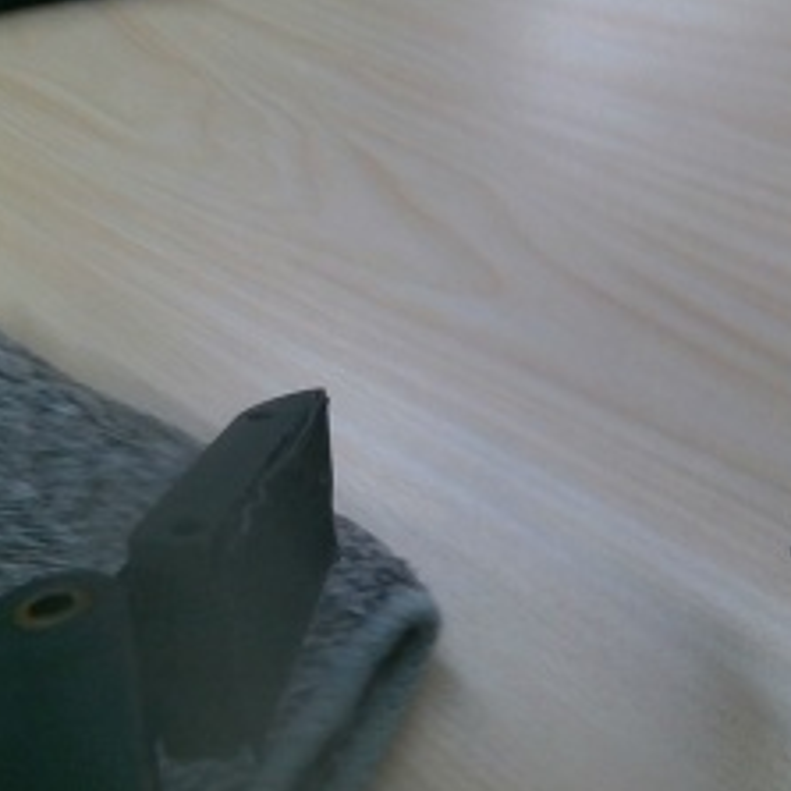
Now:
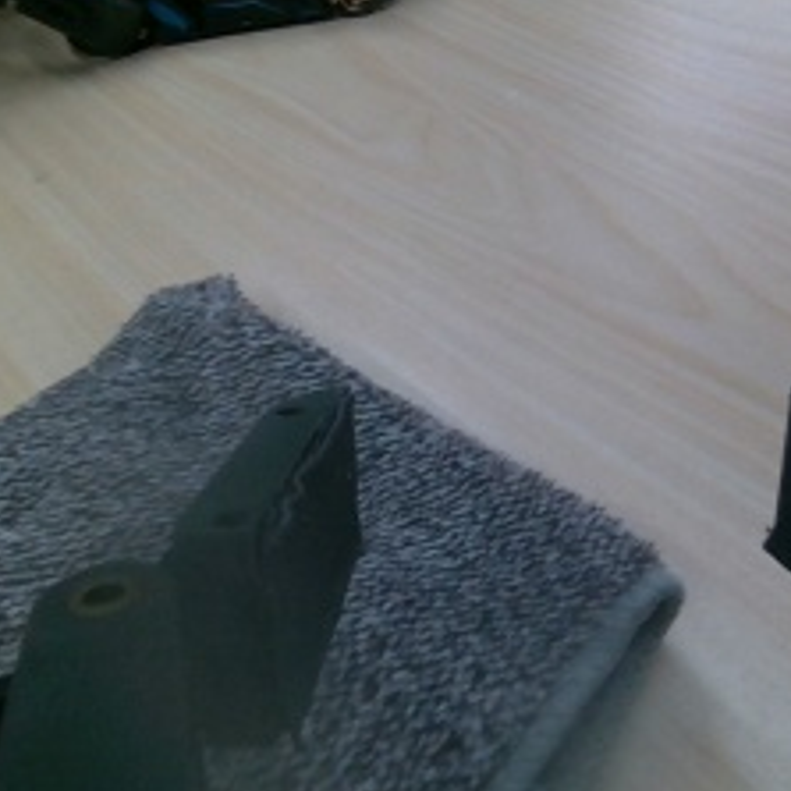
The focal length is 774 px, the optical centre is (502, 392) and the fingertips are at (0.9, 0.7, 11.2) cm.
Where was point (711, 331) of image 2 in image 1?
[502, 306]
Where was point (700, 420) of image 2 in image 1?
[491, 407]
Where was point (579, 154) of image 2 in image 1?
[372, 126]
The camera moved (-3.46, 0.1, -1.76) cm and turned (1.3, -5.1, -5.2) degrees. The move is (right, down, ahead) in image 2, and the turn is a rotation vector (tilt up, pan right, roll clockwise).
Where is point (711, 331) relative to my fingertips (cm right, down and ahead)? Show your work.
Same point in image 1: (502, 306)
Lens distortion: small
Without the rotation = (502, 306) rotated by (-1.3, 5.1, 5.2) degrees = (578, 327)
Parallax in x = 578 - 711 = -133 px
Pixels from centre = 578 - 502 = 76 px
Depth = (focal length × move right - pixels from centre × move ahead) / parallax = (774 × (-3.46) - 76 × (-1.76)) / (-133) = (-2678.04 - (-133.76)) / (-133) = -2544.28 / (-133) = 19.1 cm
Right of the camera = (x - centre x) × depth / focal length = (711 - 502) × 19.1 / 774 = 5.2 cm
Down from the camera = (y - centre y) × depth / focal length = (331 - 392) × 19.1 / 774 = -1.5 cm
Offset = (right, down, depth) - fingertips = (5.2, -1.5, 19.1) - (0.9, 0.7, 11.2) = (4.3, -2.2, 7.9) cm
Would closing now pinch that exact spot? no
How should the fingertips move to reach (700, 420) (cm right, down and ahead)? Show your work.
Same point in image 1: (491, 407)
Lens distortion: small
Without the rotation = (491, 407) rotated by (-1.3, 5.1, 5.2) degrees = (558, 427)
Parallax in x = 558 - 700 = -142 px
Pixels from centre = 558 - 502 = 56 px
Depth = (focal length × move right - pixels from centre × move ahead) / parallax = (774 × (-3.46) - 56 × (-1.76)) / (-142) = (-2678.04 - (-98.56)) / (-142) = -2579.48 / (-142) = 18.2 cm
Right of the camera = (x - centre x) × depth / focal length = (700 - 502) × 18.2 / 774 = 4.7 cm
Down from the camera = (y - centre y) × depth / focal length = (420 - 392) × 18.2 / 774 = 0.7 cm
Offset = (right, down, depth) - fingertips = (4.7, 0.7, 18.2) - (0.9, 0.7, 11.2) = (3.8, 0.0, 7.0) cm
Would closing now pinch that exact spot? no
